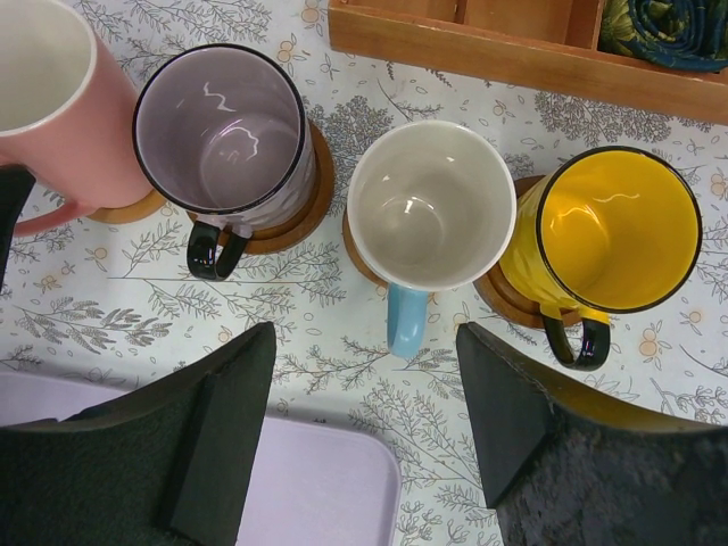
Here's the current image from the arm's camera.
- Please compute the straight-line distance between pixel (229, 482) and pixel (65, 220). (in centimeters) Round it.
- I'd say 24 centimeters.
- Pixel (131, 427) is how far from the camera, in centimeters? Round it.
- Depth: 6 centimeters.
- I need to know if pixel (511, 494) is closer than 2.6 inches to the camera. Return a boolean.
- False
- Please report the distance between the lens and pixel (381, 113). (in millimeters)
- Pixel (381, 113) sits about 325 millimeters away.
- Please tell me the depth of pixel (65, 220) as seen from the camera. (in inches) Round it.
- Roughly 11 inches.
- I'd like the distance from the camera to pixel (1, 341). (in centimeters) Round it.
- 31 centimeters.
